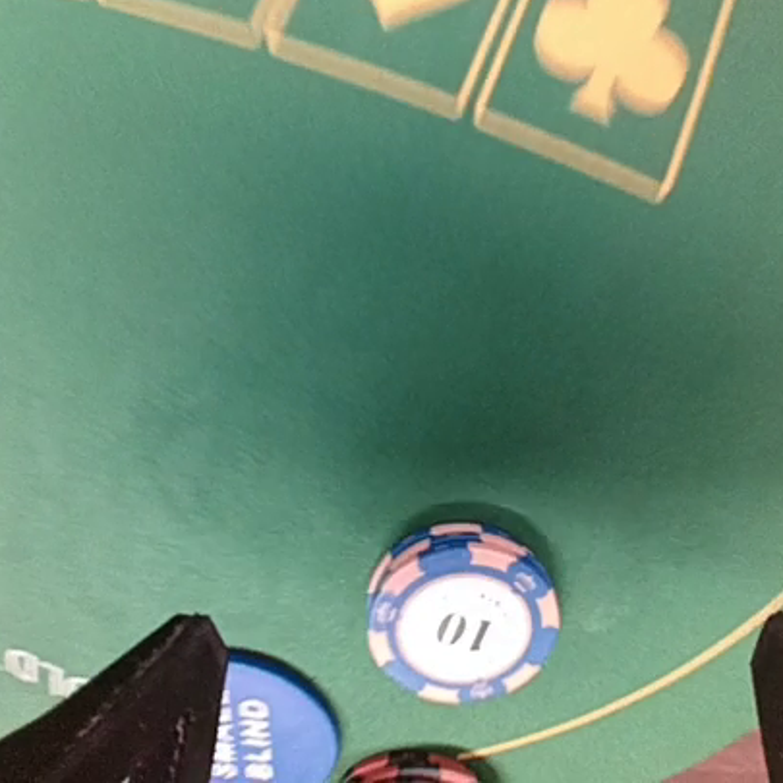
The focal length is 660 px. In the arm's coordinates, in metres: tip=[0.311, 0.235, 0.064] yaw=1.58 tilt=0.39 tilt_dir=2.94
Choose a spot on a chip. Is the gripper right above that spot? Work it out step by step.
Chip: at (463, 613)
Spot straight below the gripper: (475, 580)
Error right in the image ≈ -0.003 m
Error up in the image ≈ -0.007 m
Image right, in the arm's axes = (cos(yaw), sin(yaw)) = (cos(1.58), sin(1.58)) = (-0.009, 1.000)
Image up, in the arm's axes = (-sin(yaw), cos(yaw)) = (-1.000, -0.009)
Move = error right × image right + error up × image up = -0.003 × (-0.009, 1.000) + (-0.007) × (-1.000, -0.009) = (0.007, -0.003) m
Target = tip + move = (0.311, 0.235) + (0.007, -0.003) = (0.318, 0.232) m
Distance to move = √(0.007² + (-0.003)²) = 0.008 m
Lined up (within 0.02 m)? 0.008 < 0.02, so yes
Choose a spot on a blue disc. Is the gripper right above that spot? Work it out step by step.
Blue disc: at (279, 733)
Spot straight below the gripper: (475, 580)
Error right in the image ≈ -0.048 m
Error up in the image ≈ -0.047 m
Image right, in the arm's axes = (cos(yaw), sin(yaw)) = (cos(1.58), sin(1.58)) = (-0.009, 1.000)
Image up, in the arm's axes = (-sin(yaw), cos(yaw)) = (-1.000, -0.009)
Move = error right × image right + error up × image up = -0.048 × (-0.009, 1.000) + (-0.047) × (-1.000, -0.009) = (0.047, -0.048) m
Target = tip + move = (0.311, 0.235) + (0.047, -0.048) = (0.358, 0.187) m
Distance to move = √(0.047² + (-0.048)²) = 0.067 m
Lined up (within 0.02 m)? 0.067 ≥ 0.02, so no
